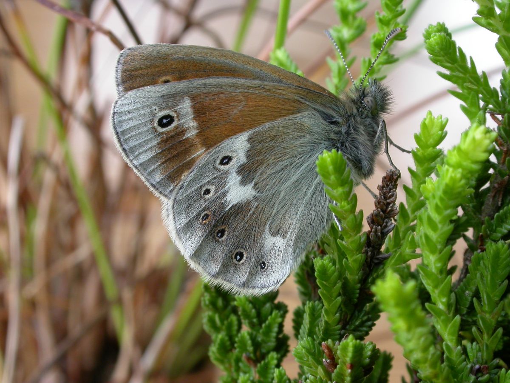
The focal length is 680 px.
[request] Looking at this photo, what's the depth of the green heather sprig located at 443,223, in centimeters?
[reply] 4.9 centimeters
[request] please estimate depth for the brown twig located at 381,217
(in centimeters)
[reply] 5.4 centimeters
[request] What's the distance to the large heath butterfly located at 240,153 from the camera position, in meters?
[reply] 0.067 meters
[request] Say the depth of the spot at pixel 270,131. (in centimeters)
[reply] 6.8 centimeters
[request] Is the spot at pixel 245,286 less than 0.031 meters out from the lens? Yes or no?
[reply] no
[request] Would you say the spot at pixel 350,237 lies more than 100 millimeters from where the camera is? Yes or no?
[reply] no
